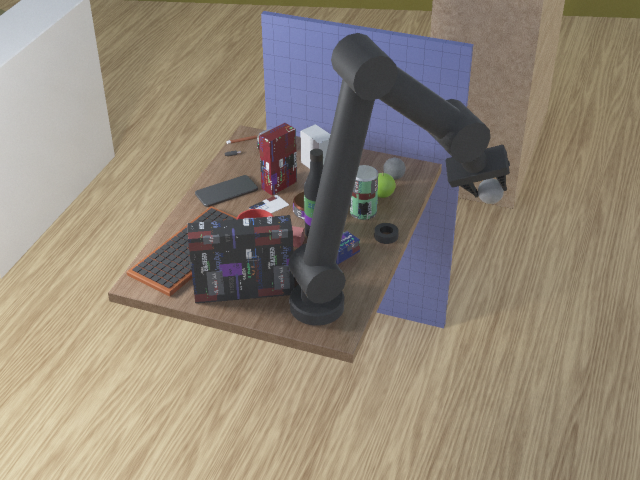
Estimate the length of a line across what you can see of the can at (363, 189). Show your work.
Physical span ≈ 13.2 cm
Edges: (362, 219), (365, 165)
Span in the image = √((365 - 362)² + (219 - 165)²) = 54 px
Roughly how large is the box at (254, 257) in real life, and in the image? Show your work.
Physical span ≈ 21.4 cm
Edges: (191, 263), (290, 255)
Span in the image = √((290 - 191)² + (263 - 255)²) = 99 px
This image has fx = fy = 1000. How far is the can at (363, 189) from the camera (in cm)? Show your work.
Depth = focal length × physical span / span in the image = 1000 × 13.2 / 54 = 244.4 cm
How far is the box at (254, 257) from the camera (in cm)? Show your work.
Depth = focal length × physical span / span in the image = 1000 × 21.4 / 99 = 216.2 cm
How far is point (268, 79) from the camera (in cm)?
290.2
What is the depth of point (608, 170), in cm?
395.2
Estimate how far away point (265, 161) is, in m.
2.461
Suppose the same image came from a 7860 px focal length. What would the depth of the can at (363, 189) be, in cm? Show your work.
Depth = focal length × physical span / span in the image = 7860 × 13.2 / 54 = 1921.3 cm
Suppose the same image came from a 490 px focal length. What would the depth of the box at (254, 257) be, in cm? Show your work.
Depth = focal length × physical span / span in the image = 490 × 21.4 / 99 = 105.9 cm
